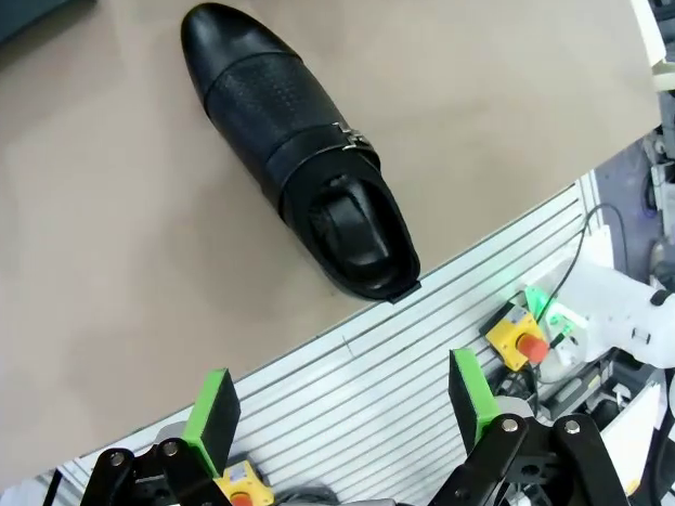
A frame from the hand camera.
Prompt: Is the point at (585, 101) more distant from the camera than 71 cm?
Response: No.

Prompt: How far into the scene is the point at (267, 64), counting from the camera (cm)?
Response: 25.2 cm.

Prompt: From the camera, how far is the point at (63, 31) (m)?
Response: 0.234 m.

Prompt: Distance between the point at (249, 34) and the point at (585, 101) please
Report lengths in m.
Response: 0.401 m.

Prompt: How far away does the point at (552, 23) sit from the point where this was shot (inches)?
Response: 14.1 in.

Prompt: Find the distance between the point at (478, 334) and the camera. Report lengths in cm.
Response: 60.2 cm.

